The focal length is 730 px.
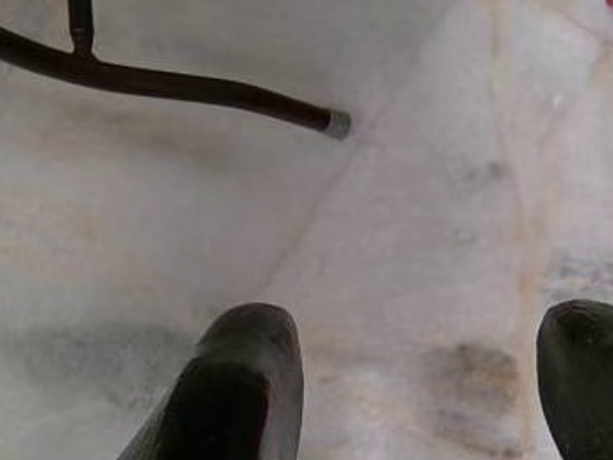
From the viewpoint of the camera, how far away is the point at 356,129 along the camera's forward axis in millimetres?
702

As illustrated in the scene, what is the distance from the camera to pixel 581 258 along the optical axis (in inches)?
26.49

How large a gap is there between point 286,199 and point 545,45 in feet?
0.969

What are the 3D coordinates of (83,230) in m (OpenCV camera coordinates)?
(-0.205, 0.001, 0.681)

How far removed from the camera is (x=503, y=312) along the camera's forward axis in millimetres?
663

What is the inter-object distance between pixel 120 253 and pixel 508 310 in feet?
1.183

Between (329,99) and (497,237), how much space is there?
206 mm

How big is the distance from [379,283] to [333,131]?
15.0 centimetres

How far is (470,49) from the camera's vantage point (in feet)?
2.356

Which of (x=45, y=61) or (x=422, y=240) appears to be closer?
(x=45, y=61)

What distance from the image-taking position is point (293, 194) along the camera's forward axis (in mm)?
688

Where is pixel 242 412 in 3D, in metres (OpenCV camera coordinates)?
(-0.006, 0.017, 0.067)

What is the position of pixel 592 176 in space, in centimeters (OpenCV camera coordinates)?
(27.2, -5.0, 68.8)

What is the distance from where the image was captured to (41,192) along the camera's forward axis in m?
0.689

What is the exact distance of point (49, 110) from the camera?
706mm

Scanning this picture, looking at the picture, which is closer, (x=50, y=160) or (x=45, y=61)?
(x=45, y=61)

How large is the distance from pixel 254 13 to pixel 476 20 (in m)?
0.217

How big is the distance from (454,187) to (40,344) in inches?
16.02

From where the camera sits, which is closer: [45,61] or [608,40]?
[45,61]

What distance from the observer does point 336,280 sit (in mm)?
671

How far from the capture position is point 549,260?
26.49 inches
